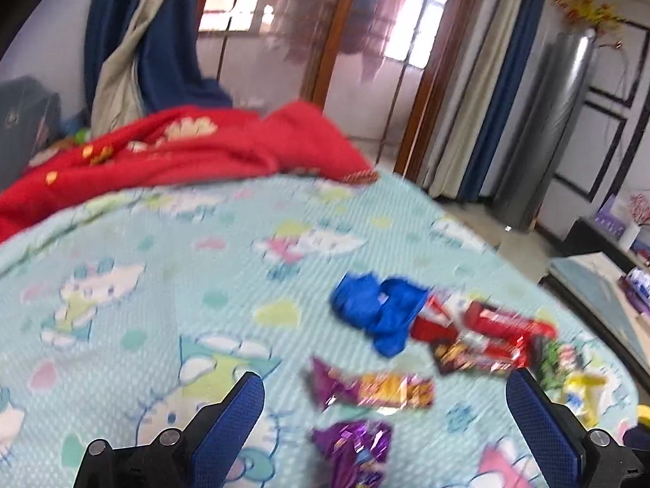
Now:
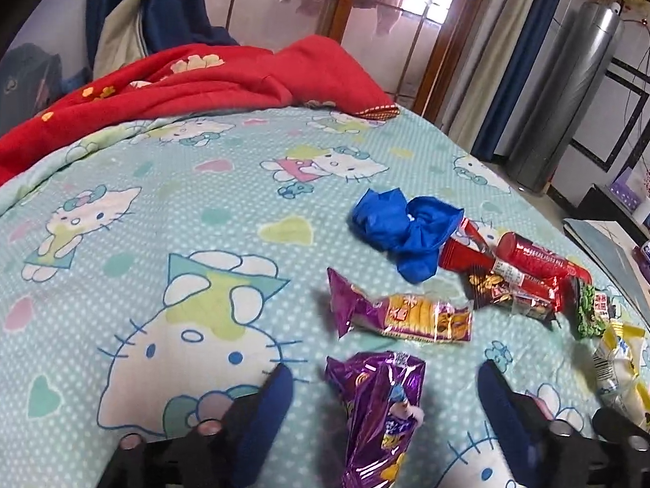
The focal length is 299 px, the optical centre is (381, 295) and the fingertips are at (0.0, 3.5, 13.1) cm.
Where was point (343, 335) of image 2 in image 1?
[326, 407]
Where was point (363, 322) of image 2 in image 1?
[342, 397]
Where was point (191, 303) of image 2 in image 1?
[201, 382]
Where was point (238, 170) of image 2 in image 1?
[233, 249]
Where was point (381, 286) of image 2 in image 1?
[357, 364]
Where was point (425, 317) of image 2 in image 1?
[394, 388]
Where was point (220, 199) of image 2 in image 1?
[219, 281]
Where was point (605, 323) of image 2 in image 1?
[571, 373]
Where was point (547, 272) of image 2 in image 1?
[511, 334]
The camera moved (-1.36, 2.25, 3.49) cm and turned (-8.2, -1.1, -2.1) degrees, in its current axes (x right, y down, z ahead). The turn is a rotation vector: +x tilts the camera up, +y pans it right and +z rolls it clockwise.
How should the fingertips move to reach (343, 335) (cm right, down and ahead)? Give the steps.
Match in image 1: (326, 407)
Lens distortion: too large to triangulate
Depth by eye ≈ 13.8 cm
Right of the camera = (x - centre x) · depth / focal length = (343 - 381) · 13.8 / 299 = -1.8 cm
Down from the camera = (y - centre y) · depth / focal length = (335 - 295) · 13.8 / 299 = 1.8 cm
From the fingertips = (right, down, depth) - fingertips = (-1.8, 1.8, 13.8) - (0.0, 3.5, 13.1) = (-1.8, -1.7, 0.7) cm
If I closed now, would that point be between the fingertips? maybe
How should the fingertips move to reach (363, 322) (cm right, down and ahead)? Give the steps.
Match in image 1: (342, 397)
Lens distortion: too large to triangulate
Depth by eye ≈ 14.4 cm
Right of the camera = (x - centre x) · depth / focal length = (363 - 381) · 14.4 / 299 = -0.9 cm
Down from the camera = (y - centre y) · depth / focal length = (322 - 295) · 14.4 / 299 = 1.3 cm
From the fingertips = (right, down, depth) - fingertips = (-0.9, 1.3, 14.4) - (0.0, 3.5, 13.1) = (-0.9, -2.2, 1.3) cm
If I closed now, would that point be between the fingertips? no
